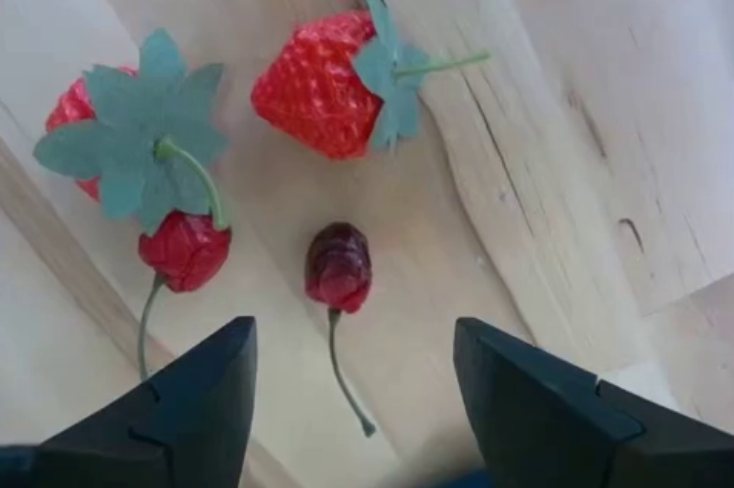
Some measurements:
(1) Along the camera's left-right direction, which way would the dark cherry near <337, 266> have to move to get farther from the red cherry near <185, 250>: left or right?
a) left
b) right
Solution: b) right
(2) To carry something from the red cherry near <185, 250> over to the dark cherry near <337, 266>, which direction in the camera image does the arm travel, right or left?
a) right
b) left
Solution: a) right
